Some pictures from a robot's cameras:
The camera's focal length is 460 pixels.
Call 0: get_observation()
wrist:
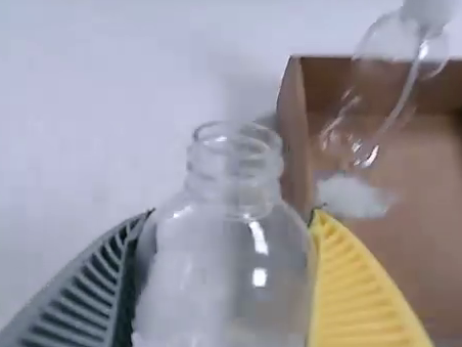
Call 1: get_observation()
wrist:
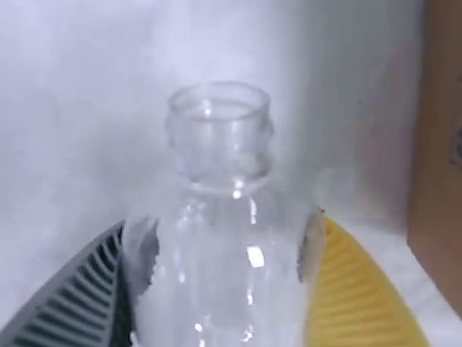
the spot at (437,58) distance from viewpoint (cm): 11
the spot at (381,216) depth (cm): 14
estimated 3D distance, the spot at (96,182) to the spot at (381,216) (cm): 8
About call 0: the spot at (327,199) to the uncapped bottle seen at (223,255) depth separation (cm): 18
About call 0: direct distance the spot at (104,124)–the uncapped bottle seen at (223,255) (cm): 22
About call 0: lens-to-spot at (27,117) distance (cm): 30
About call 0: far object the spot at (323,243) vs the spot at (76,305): spot at (323,243)
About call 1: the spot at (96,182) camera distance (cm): 13
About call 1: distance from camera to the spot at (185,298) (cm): 10
